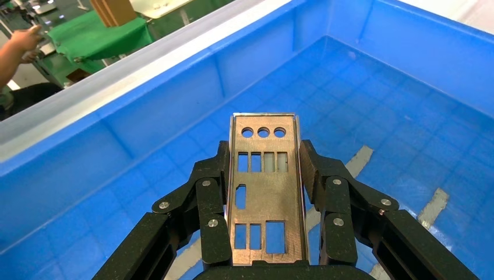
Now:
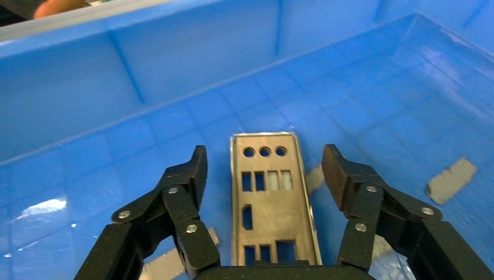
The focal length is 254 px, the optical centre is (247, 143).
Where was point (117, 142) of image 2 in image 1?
[121, 191]
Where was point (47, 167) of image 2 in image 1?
[73, 222]
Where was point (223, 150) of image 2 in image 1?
hidden
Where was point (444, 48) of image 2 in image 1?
[348, 61]
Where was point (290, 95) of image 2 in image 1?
hidden
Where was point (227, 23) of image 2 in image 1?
[182, 88]
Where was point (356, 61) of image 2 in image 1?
[285, 86]
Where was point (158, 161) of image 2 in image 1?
[154, 198]
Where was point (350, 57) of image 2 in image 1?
[280, 84]
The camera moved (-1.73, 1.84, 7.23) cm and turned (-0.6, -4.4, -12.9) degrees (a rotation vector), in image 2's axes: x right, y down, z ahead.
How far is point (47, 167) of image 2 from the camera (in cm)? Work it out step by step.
In image 1: (73, 222)
Lens distortion: small
Corrected for the turn = (73, 222) rotated by (0.6, 4.4, 12.9) degrees = (89, 179)
Disparity in x = 89 - 47 = 42 px
Pixels from centre = 89 - 247 = -158 px
Depth = (focal length · move right - pixels from centre · move ahead) / disparity = (254 · (-1.73) - (-158) · 7.23) / 42 = (-439.42 - (-1142.34)) / 42 = 702.92 / 42 = 16.7 cm
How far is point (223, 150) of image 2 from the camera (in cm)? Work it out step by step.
In image 1: hidden, so can't triangulate
Depth by eye ≈ 18.2 cm
